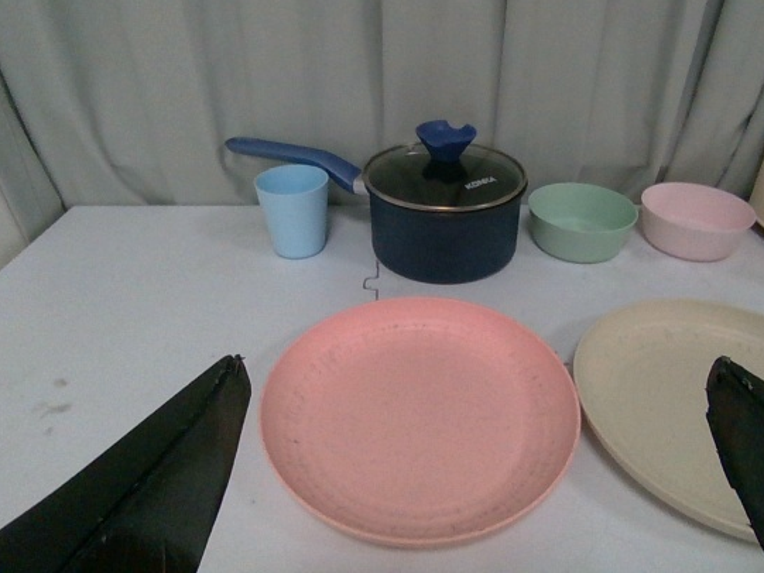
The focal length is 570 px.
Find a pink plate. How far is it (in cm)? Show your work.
Position in the image: (418, 417)
Edge pixels: (265, 444), (576, 399)
Apparent size = √((576 − 265)² + (444 − 399)²) = 314 px
Physical size ≈ 21.8 cm
Distance from the camera = focal length × physical size / apparent size = 570 × 21.8 / 314 = 39.6 cm
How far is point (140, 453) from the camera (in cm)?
7.4
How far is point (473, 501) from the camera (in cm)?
36.1
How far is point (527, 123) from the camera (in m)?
0.635
